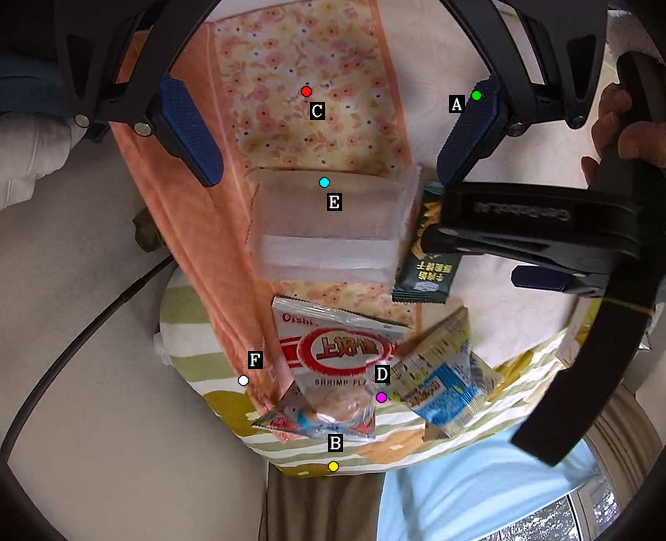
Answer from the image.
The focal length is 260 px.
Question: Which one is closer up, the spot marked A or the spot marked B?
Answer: spot marked A

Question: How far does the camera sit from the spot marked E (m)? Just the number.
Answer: 0.141

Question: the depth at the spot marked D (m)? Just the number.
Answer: 0.201

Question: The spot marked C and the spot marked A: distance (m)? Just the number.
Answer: 0.101

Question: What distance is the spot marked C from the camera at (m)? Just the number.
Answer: 0.128

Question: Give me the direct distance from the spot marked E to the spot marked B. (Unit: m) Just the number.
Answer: 1.061

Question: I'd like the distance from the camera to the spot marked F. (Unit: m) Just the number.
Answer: 0.169

